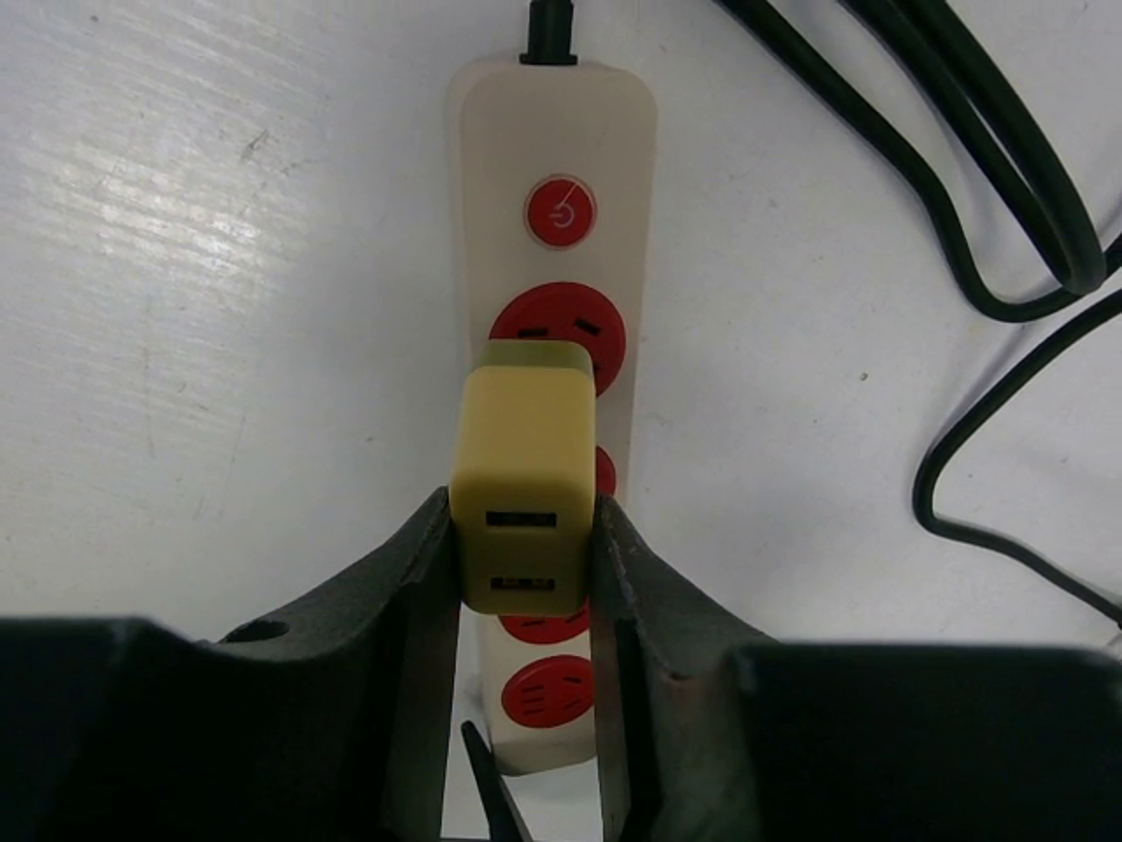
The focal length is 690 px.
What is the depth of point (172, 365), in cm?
18.9
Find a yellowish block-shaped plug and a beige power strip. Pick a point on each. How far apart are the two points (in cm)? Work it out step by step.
Yellowish block-shaped plug: at (523, 441), depth: about 13.5 cm
Beige power strip: at (528, 142), depth: about 15.4 cm
Gap in the image plane: about 6.7 cm
Depth gap = 15.4 - 13.5 = 1.9 cm
Distance = sqrt(gap in the image plane^2 + depth gap^2) = sqrt(6.7^2 + 1.9^2) = 7.0 cm
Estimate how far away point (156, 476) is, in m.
0.204
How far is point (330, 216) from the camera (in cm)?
17.8
